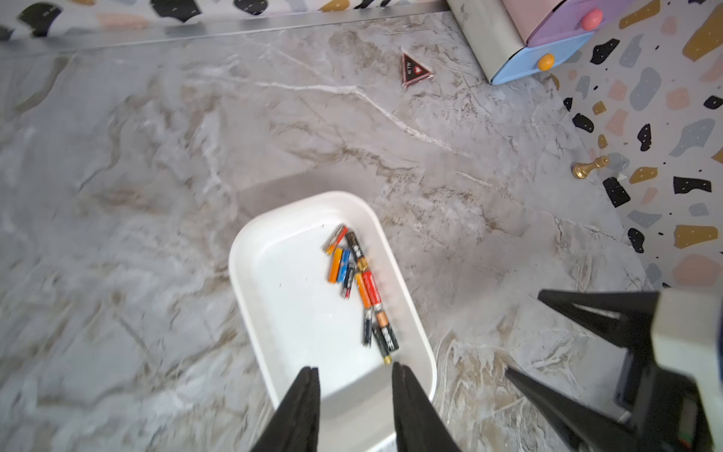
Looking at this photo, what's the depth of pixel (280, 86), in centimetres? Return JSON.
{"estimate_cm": 37}
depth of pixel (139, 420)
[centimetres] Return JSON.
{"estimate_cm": 26}
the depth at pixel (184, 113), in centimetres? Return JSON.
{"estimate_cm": 33}
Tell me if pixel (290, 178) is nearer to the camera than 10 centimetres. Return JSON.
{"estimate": false}
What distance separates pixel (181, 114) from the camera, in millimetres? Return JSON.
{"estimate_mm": 327}
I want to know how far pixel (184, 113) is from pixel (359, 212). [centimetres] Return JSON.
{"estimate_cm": 26}
